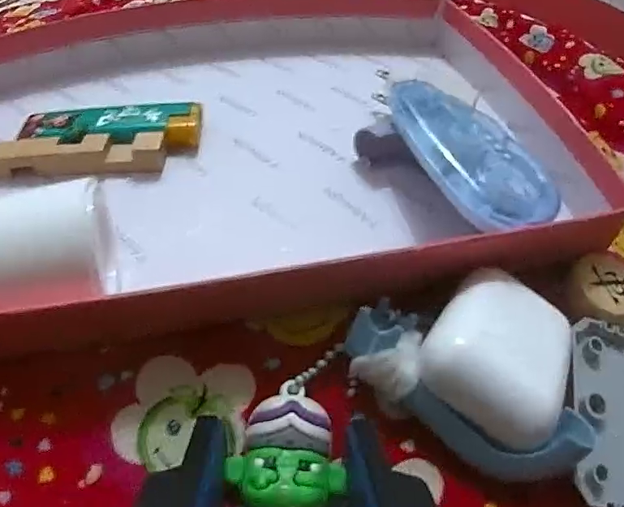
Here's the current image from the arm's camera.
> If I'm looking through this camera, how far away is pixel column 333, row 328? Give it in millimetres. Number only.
146
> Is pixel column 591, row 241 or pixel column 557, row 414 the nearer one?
pixel column 557, row 414
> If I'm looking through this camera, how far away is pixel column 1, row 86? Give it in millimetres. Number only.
212
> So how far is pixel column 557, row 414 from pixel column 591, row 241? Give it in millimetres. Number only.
78
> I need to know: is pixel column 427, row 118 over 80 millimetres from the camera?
yes
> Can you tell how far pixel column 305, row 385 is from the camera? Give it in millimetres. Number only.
134
